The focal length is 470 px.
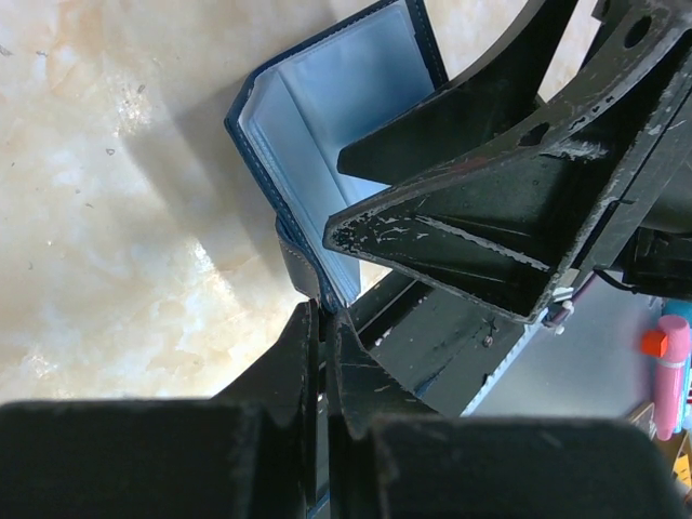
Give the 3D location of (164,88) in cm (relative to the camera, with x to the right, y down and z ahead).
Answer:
(-7.5, -7.1, 19.0)

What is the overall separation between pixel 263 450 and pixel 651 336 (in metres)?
0.79

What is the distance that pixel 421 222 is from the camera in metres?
0.16

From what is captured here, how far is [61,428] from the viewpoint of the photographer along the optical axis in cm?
3.1

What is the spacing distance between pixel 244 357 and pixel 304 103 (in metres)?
0.13

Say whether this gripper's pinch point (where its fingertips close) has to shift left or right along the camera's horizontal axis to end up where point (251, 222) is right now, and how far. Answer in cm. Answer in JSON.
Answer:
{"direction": "left", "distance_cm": 3.9}

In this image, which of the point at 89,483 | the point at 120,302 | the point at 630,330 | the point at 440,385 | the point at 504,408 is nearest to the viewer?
the point at 89,483

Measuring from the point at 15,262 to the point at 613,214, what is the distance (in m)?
0.20

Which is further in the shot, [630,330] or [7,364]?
[630,330]

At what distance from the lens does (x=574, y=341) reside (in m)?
0.52

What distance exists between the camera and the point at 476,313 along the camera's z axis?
1.223 feet

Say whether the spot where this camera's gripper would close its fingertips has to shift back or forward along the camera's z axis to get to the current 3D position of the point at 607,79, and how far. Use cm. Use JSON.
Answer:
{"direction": "back", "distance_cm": 2.4}

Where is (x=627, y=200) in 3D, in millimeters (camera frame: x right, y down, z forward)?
(84, -18, 142)

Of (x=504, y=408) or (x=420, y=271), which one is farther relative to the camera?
(x=504, y=408)

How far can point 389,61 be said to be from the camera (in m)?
0.22

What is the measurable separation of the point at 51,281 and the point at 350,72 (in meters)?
0.16

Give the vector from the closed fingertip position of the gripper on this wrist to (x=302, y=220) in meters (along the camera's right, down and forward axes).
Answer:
(-0.009, -0.035, 0.035)

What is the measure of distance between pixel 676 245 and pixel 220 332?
1.026 ft

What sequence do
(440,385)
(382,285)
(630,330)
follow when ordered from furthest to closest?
(630,330)
(440,385)
(382,285)

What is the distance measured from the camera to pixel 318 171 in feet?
0.69

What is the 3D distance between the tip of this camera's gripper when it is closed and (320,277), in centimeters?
4.4

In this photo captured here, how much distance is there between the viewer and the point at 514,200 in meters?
0.15

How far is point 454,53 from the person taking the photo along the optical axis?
0.32 m

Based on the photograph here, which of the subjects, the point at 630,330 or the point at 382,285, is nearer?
the point at 382,285

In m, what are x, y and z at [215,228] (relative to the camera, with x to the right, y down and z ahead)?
(-0.061, -0.014, 0.215)

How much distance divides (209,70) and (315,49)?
0.05 m

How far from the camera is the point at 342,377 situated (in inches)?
3.42
